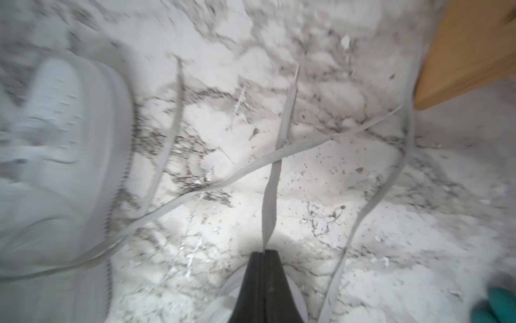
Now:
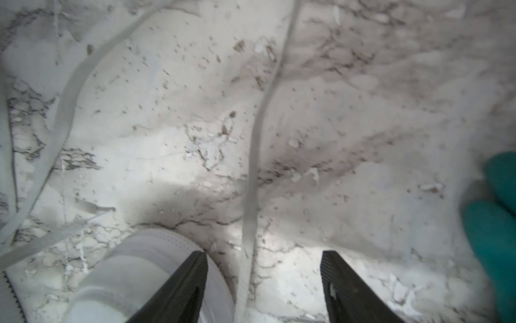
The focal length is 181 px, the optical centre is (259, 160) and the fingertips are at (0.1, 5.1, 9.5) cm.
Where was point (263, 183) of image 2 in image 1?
[350, 256]
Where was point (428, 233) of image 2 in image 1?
[448, 321]
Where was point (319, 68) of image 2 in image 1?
[404, 200]
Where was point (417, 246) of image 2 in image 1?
out of view
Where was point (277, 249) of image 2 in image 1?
[347, 303]
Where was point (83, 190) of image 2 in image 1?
[211, 217]
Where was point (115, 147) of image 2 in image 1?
[250, 197]
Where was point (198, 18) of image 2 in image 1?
[338, 144]
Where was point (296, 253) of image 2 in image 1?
[360, 309]
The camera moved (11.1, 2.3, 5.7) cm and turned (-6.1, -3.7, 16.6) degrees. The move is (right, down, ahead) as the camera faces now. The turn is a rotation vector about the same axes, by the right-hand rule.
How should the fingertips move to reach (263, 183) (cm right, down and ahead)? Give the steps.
In image 1: (350, 256)
Lens distortion: small
With the camera's turn undone = (350, 256) rotated by (6.1, 3.7, -16.6) degrees = (382, 205)
Shift in x = 382 - 263 = 119 px
Pixels from centre = 382 - 259 = 123 px
Depth = (focal length × move right - pixels from centre × move ahead) / shift = (181 × 11.1 - 123 × 5.7) / 119 = (2009.1 - 701.1) / 119 = 1308 / 119 = 11.0 cm
Right of the camera = (x - centre x) × depth / focal length = (263 - 259) × 11.0 / 181 = 0.2 cm
Down from the camera = (y - centre y) × depth / focal length = (183 - 160) × 11.0 / 181 = 1.4 cm
From the fingertips = (right, down, depth) - fingertips = (0.2, 1.4, 11.0) - (0.1, 5.1, 9.5) = (0.1, -3.7, 1.5) cm
Is that point where the fingertips would close? no
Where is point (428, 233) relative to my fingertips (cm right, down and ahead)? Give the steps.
In image 1: (448, 321)
Lens distortion: small
With the camera's turn undone = (448, 321) rotated by (6.1, 3.7, -16.6) degrees = (496, 240)
Shift in x = 496 - 428 = 68 px
Pixels from centre = 496 - 259 = 237 px
Depth = (focal length × move right - pixels from centre × move ahead) / shift = (181 × 11.1 - 237 × 5.7) / 68 = (2009.1 - 1350.9) / 68 = 658.2 / 68 = 9.7 cm
Right of the camera ≈ 9.1 cm
Down from the camera ≈ 3.7 cm
From the fingertips = (right, down, depth) - fingertips = (9.1, 3.7, 9.7) - (0.1, 5.1, 9.5) = (9.0, -1.4, 0.2) cm
Is that point where the fingertips would close? no
